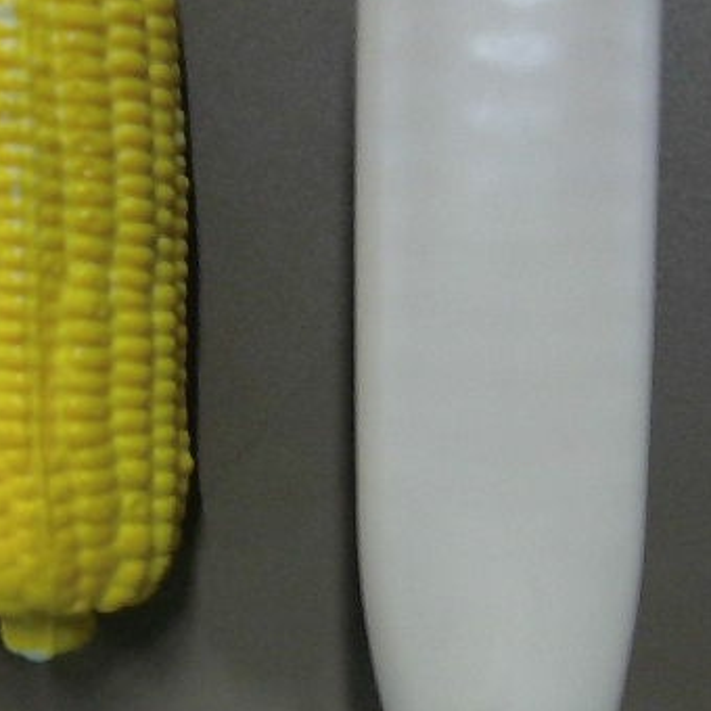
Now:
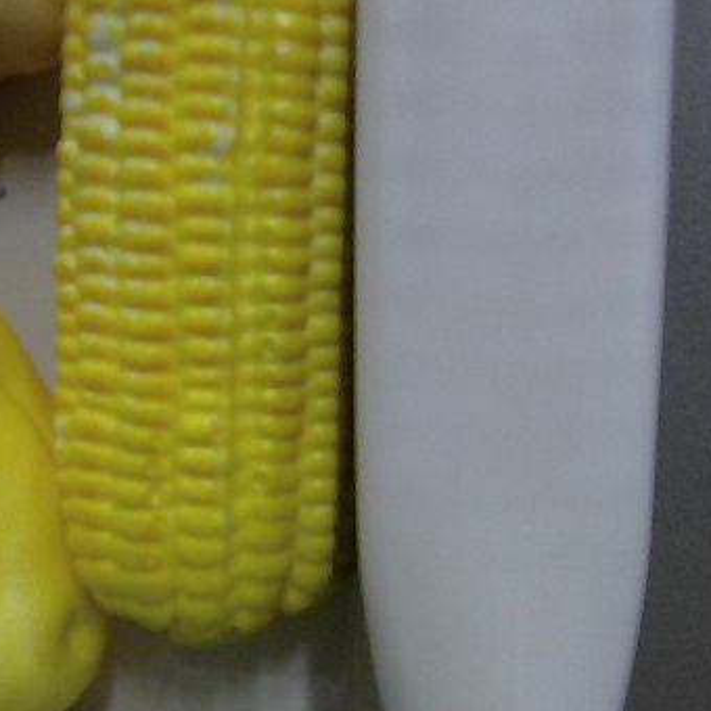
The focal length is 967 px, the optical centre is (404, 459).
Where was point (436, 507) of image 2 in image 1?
moved
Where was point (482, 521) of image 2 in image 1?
moved
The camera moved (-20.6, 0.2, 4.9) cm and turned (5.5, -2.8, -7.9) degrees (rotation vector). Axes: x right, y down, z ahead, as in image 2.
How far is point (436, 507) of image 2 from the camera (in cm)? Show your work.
In image 1: it moved, so can't triangulate
Depth by eye: about 11.7 cm
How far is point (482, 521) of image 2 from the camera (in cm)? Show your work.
In image 1: it moved, so can't triangulate
Depth by eye: about 11.6 cm
